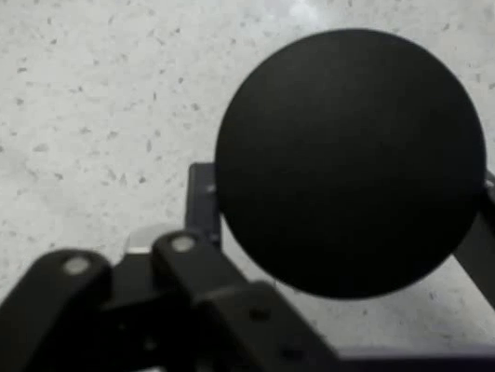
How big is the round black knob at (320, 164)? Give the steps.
Physical span ≈ 5.8 cm
Edge pixels: (216, 164), (485, 164)
Apparent span = 485 - 216 = 269 px
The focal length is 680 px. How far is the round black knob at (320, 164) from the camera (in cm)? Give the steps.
Depth = focal length * physical span / apparent span = 680 * 5.8 / 269 = 14.7 cm
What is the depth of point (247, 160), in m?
0.149
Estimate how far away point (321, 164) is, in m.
0.148
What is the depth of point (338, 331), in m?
0.265
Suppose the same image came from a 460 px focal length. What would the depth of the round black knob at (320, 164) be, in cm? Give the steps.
Depth = focal length * physical span / apparent span = 460 * 5.8 / 269 = 9.9 cm
